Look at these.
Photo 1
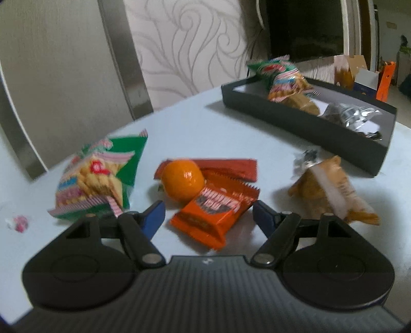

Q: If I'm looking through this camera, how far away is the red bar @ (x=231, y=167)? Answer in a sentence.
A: The range from the camera to the red bar @ (x=231, y=167) is 20.2 centimetres.
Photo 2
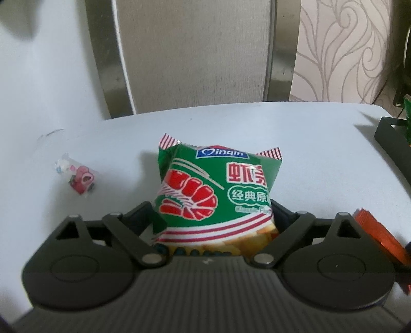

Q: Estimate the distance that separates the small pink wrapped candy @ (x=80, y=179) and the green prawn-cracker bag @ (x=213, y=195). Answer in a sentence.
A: The direct distance between the small pink wrapped candy @ (x=80, y=179) and the green prawn-cracker bag @ (x=213, y=195) works out to 16.9 centimetres.
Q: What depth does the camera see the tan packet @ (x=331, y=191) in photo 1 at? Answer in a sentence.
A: The tan packet @ (x=331, y=191) in photo 1 is at a depth of 12.2 centimetres.
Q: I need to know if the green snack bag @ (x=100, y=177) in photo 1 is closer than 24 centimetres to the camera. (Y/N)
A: Y
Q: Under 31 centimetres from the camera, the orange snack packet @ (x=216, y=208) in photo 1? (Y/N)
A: Y
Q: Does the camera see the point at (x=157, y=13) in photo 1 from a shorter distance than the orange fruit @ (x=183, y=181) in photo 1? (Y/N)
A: N
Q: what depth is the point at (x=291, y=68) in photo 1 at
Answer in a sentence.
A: The range from the camera to the point at (x=291, y=68) in photo 1 is 31.0 centimetres.
